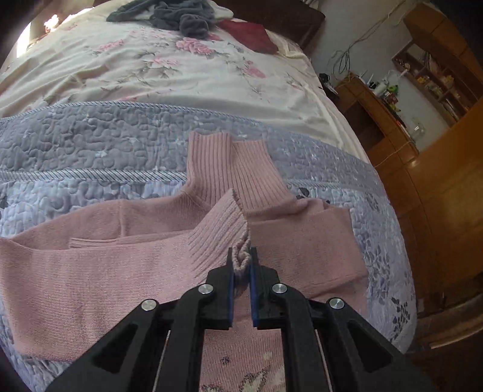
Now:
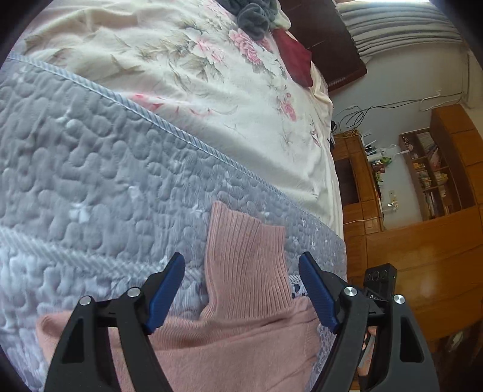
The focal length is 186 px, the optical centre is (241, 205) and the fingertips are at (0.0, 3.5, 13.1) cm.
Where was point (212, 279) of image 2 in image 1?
[189, 172]
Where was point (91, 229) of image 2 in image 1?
[107, 158]
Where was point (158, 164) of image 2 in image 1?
[145, 124]
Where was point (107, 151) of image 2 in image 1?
[113, 126]
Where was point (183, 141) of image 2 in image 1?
[158, 109]
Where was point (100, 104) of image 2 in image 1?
[103, 108]
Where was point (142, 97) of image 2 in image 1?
[126, 98]
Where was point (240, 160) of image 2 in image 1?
[206, 108]
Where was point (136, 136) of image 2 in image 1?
[128, 115]
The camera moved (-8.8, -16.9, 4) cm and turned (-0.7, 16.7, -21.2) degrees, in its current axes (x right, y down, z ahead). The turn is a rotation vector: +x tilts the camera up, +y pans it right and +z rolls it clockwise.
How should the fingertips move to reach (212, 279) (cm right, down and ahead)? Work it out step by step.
In image 1: (189, 172)
Lens distortion: small
Corrected for the turn = (189, 172) rotated by (0.7, -16.7, 21.2) degrees = (144, 136)
Parallax in y = 136 − 279 = -143 px
Pixels from centre = 136 − 205 = -69 px
Depth = (focal length × move down − pixels from centre × move ahead) ÷ parallax = (186 × (-16.9) − (-69) × 4) ÷ (-143) = (-3143.4 − (-276)) ÷ (-143) = -2867.4 ÷ (-143) = 20.1 cm
Right of the camera ≈ -3.4 cm
Down from the camera ≈ 8.5 cm
From the fingertips = (right, down, depth) − fingertips = (-3.4, 8.5, 20.1) − (0.0, 3.5, 13.1) = (-3.4, 5.0, 7.0) cm
Would the fingertips close on that exact spot? no
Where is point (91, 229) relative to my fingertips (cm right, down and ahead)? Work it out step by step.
In image 1: (107, 158)
Lens distortion: too large to triangulate
Estimated depth ≈ 11.7 cm
Right of the camera ≈ -12.6 cm
Down from the camera ≈ 2.0 cm
From the fingertips = (right, down, depth) − fingertips = (-12.6, 2.0, 11.7) − (0.0, 3.5, 13.1) = (-12.6, -1.5, -1.4) cm
Would the fingertips close on that exact spot? no
